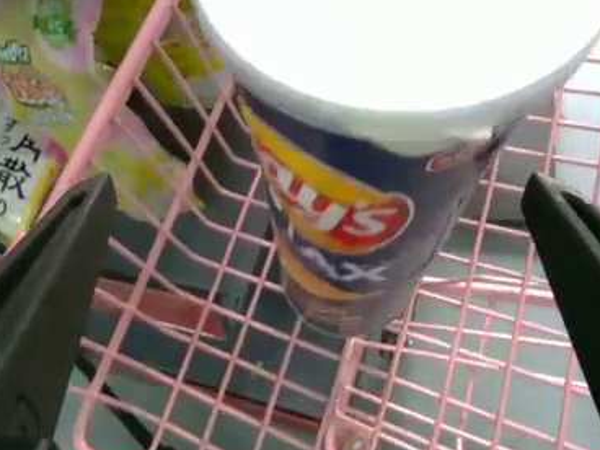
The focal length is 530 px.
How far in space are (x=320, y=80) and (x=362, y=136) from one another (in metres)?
0.011

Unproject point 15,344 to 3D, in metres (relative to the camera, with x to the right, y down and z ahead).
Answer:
(-0.041, 0.017, 0.074)

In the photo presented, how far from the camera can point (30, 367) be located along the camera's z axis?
0.079 metres

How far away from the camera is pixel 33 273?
86 millimetres

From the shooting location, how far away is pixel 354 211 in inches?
4.23

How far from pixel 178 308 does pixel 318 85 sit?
352 millimetres

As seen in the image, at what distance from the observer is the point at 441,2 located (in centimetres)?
7.8

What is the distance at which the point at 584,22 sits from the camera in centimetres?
7.7

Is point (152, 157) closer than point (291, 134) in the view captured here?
No

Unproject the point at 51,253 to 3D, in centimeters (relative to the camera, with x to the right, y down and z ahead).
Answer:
(-4.4, 0.5, 9.1)

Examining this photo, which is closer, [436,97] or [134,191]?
[436,97]

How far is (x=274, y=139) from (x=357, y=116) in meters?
0.024

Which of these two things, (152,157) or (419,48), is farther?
(152,157)

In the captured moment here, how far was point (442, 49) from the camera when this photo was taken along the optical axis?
7.6cm

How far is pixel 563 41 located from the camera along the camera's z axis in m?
0.076

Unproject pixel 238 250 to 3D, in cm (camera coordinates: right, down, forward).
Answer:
(-4.8, 2.0, 40.9)

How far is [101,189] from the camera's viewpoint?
0.355 feet

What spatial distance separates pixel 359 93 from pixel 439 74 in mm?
12

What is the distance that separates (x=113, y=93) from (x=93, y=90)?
0.109 m

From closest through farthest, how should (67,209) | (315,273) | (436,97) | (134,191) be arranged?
(436,97), (67,209), (315,273), (134,191)

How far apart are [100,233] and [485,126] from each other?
7.6 cm

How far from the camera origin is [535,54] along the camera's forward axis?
0.076 m

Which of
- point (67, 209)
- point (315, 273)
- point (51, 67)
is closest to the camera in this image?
point (67, 209)
